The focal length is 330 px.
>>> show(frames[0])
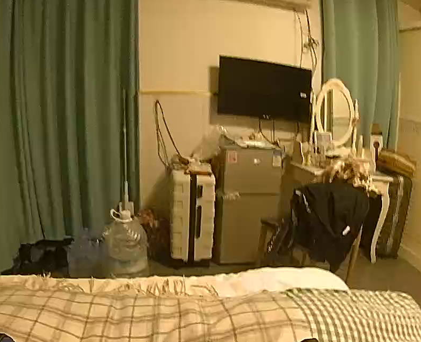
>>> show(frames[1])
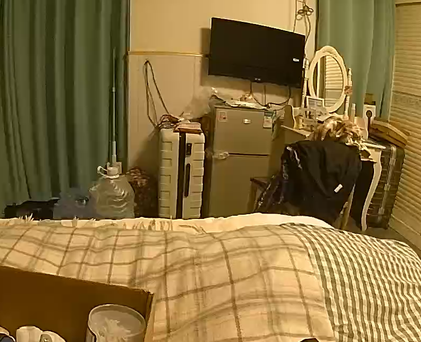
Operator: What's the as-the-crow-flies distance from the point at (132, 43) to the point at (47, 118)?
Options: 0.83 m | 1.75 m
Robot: 0.83 m
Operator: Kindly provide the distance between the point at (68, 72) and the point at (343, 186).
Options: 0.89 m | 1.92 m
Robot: 1.92 m
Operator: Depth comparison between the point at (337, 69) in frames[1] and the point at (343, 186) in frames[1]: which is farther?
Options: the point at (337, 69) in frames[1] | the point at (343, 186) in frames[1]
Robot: the point at (337, 69) in frames[1]
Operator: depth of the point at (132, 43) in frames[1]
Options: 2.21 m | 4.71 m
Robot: 2.21 m
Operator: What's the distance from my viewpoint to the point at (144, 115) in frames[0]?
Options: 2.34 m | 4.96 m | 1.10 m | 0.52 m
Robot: 2.34 m
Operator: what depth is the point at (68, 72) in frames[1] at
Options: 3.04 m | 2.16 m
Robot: 2.16 m
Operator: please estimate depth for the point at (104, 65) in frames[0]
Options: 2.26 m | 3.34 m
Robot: 2.26 m
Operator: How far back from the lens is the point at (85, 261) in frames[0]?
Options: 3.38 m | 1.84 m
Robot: 1.84 m
